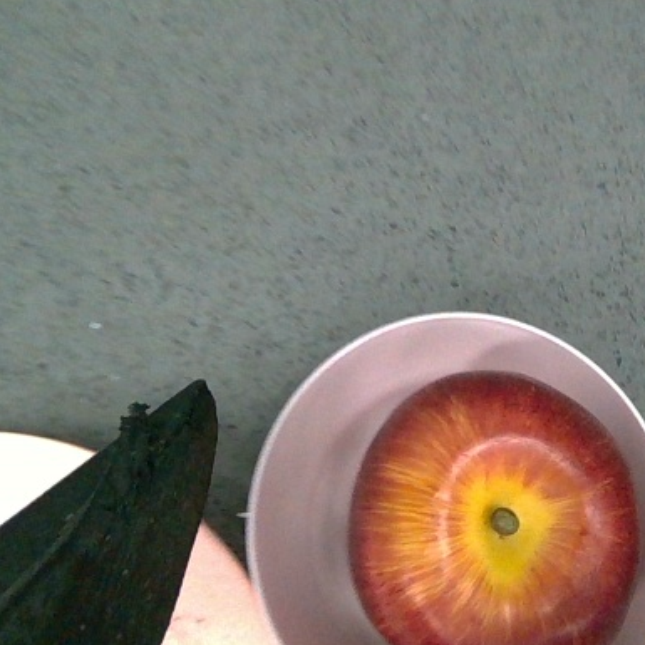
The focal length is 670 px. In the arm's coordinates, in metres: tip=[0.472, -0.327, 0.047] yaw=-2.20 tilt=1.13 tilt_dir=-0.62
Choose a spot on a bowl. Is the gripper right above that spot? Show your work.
Bowl: pixel (334, 414)
Spot straight below the gripper: (465, 529)
Gap right in the image ≈ -0.039 m
Gap up in the image ≈ 0.045 m
Image right, in the arm's axes = (cos(yaw), sin(yaw)) = (cos(-2.20), sin(-2.20)) = (-0.589, -0.808)
Image up, in the arm's axes = (-sin(yaw), cos(yaw)) = (0.808, -0.589)
Move = gap right · image right + gap up · image up = -0.039 · (-0.589, -0.808) + 0.045 · (0.808, -0.589) = (0.059, 0.005) m
Target = tip + move = (0.472, -0.327) + (0.059, 0.005) = (0.531, -0.322) m
Length of the move = √(0.059² + 0.005²) = 0.059 m
Lined up (within 0.02 m)? 0.059 ≥ 0.02, so no
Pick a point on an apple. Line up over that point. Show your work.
Apple: pixel (495, 543)
Spot straight below the gripper: (465, 529)
Gap right in the image ≈ 0.007 m
Gap up in the image ≈ -0.002 m
Image right, in the arm's axes = (cos(yaw), sin(yaw)) = (cos(-2.20), sin(-2.20)) = (-0.589, -0.808)
Image up, in the arm's axes = (-sin(yaw), cos(yaw)) = (0.808, -0.589)
Move = gap right · image right + gap up · image up = 0.007 · (-0.589, -0.808) + (-0.002) · (0.808, -0.589) = (-0.006, -0.004) m
Target = tip + move = (0.472, -0.327) + (-0.006, -0.004) = (0.466, -0.331) m
Length of the move = √((-0.006)² + (-0.004)²) = 0.007 m
Lined up to begin with (within 0.02 m)? 0.007 < 0.02, so yes
